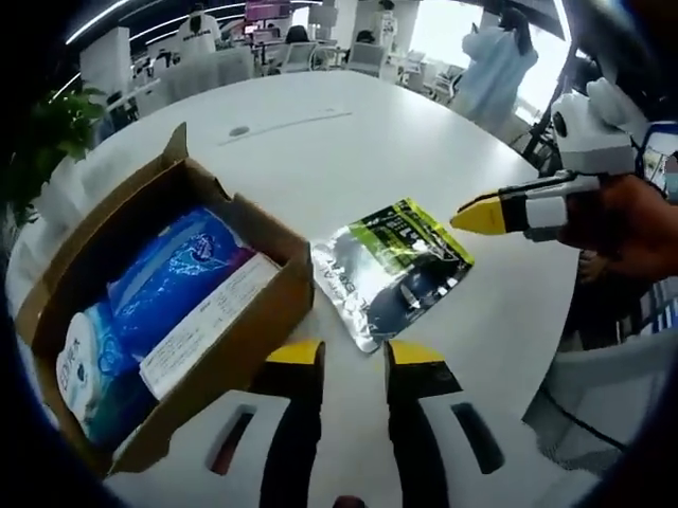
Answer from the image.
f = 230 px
Input: How far does the silver-and-green pouch at (394, 270) lie from the point of view of this shot in cm? Spell it out.
Output: twenty-one centimetres
Input: Find the distance between the white counter at (350, 148) and the camera. (in cm) Spell it out.
Output: thirty-four centimetres
Input: The white counter at (350, 148) and the silver-and-green pouch at (394, 270): distance in cm? Spell it out.
Output: twenty-three centimetres
Input: How far does pixel (264, 349) lie from the point of view of this shot in cm? Spell it out.
Output: thirteen centimetres
Input: Estimate how far from the lens pixel (261, 162) is. (in cm) Spell it out.
Output: thirty centimetres
Input: how far away is pixel (488, 116) from the camera in this shot
(in cm) Spell it out.
Output: one hundred sixteen centimetres
Input: Identify the one closer to the camera: pixel (348, 62) or pixel (311, 98).
Output: pixel (311, 98)
Input: Kindly provide the distance between pixel (311, 98) and pixel (488, 116). (in cm) Spell it out.
Output: one hundred thirty-seven centimetres
